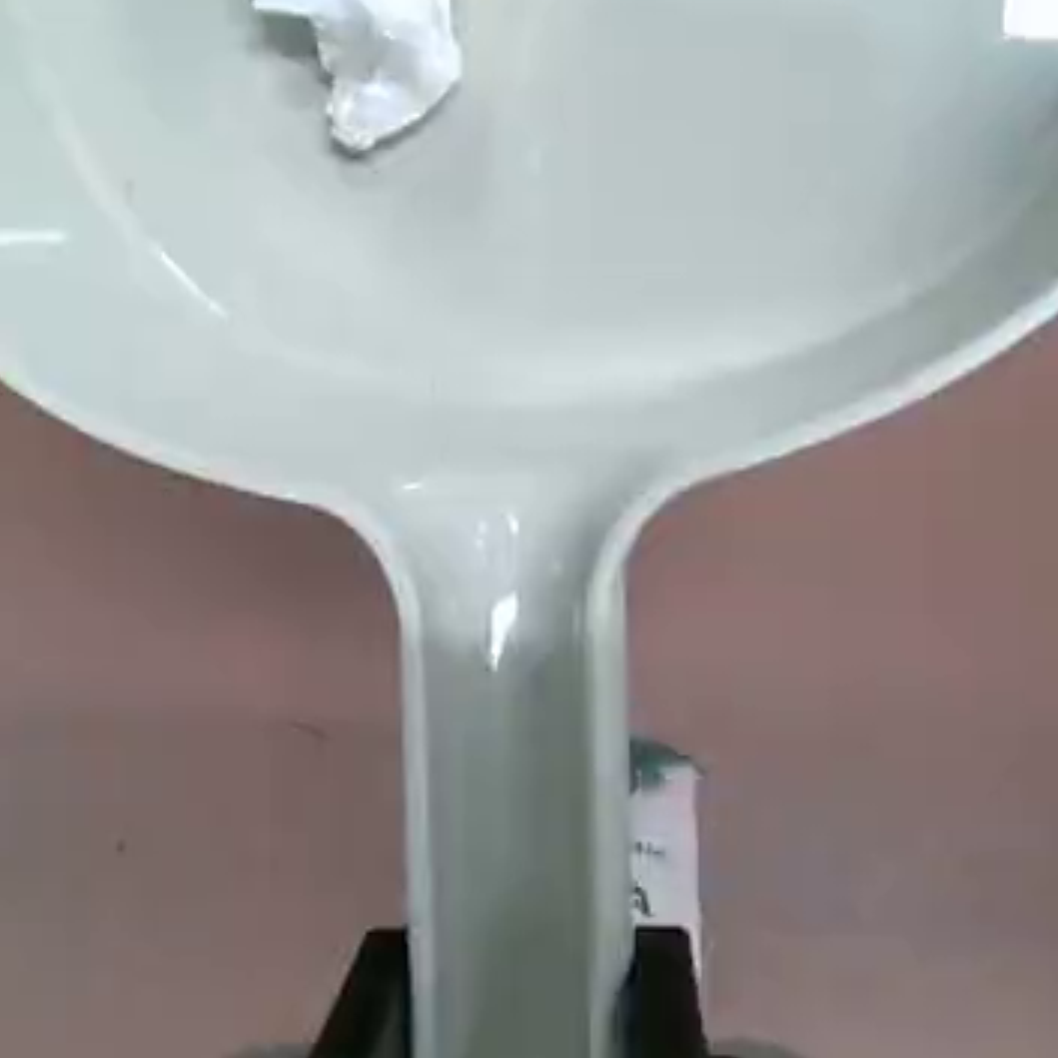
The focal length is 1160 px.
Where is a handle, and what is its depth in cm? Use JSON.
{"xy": [511, 576], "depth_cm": 15.3}
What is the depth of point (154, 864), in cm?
49.9
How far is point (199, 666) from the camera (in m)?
0.461
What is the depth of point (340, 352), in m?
0.203
